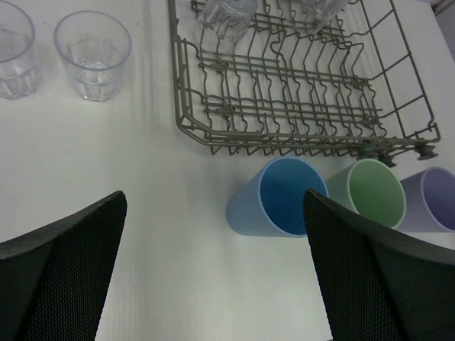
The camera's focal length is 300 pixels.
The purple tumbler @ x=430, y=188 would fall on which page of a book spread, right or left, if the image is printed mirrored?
left
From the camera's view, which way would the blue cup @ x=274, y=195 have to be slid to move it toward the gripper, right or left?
left
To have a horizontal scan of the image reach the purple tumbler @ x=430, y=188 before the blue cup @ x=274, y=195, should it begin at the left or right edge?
right
